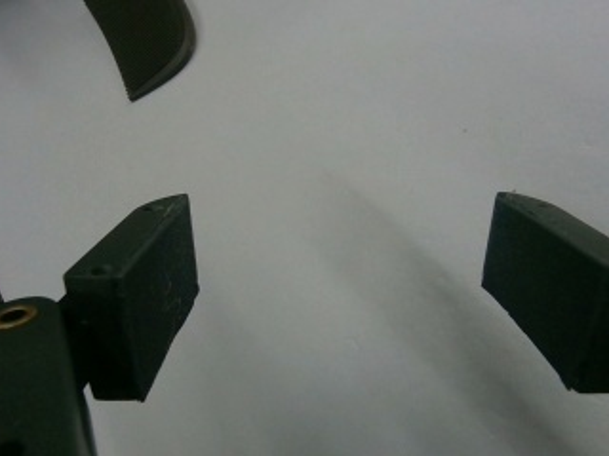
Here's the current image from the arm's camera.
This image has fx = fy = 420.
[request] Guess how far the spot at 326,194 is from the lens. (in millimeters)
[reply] The range from the camera to the spot at 326,194 is 162 mm.
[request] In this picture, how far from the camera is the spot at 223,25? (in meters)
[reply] The spot at 223,25 appears at a camera distance of 0.223 m.
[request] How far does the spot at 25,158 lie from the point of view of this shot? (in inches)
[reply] Relative to the camera, the spot at 25,158 sits at a depth of 9.1 in.
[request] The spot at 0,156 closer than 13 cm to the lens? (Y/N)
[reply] N
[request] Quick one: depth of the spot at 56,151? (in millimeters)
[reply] The camera sees the spot at 56,151 at a depth of 226 mm.
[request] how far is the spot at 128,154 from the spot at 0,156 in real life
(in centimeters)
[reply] The segment joining the spot at 0,156 and the spot at 128,154 has a length of 9.4 cm.
